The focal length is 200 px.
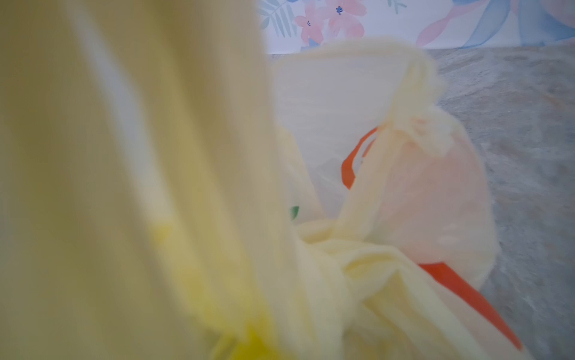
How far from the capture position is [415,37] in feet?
1.194

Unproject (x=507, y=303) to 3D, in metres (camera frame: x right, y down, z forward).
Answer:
(0.197, 0.097, 0.170)

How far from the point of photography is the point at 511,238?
19.0 centimetres

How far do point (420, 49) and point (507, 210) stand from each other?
11.96 inches

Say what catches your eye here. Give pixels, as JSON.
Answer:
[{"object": "bag", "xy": [139, 187]}]

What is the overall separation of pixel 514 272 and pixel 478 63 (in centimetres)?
29.4

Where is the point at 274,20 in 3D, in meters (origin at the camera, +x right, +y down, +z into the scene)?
(0.000, -0.340, 0.459)

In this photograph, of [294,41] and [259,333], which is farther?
[294,41]

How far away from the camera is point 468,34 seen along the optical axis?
0.329 meters

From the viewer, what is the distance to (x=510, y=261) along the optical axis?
182 mm

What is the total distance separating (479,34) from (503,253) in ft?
1.099

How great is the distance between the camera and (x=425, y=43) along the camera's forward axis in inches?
14.29

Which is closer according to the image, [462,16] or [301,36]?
[462,16]

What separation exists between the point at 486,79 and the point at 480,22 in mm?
97

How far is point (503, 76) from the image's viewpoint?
28.5 cm

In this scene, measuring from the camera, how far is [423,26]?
1.143ft

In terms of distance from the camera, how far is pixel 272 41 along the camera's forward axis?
0.500 meters
